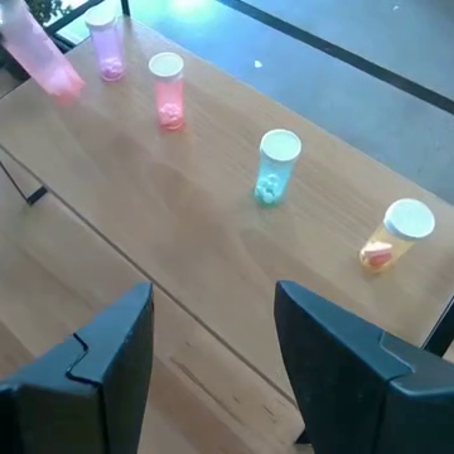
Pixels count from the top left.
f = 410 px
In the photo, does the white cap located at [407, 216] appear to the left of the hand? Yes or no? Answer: no
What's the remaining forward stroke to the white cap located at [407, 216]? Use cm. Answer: approximately 13 cm
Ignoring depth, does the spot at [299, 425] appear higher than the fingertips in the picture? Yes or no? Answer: no
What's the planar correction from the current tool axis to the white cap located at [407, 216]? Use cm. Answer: right: 12 cm, down: 2 cm
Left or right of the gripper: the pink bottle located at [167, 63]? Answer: left
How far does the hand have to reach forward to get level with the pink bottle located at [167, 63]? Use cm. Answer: approximately 24 cm
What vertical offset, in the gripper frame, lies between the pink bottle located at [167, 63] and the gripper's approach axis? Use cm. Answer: up: 6 cm
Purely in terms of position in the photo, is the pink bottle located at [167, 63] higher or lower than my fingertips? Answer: higher
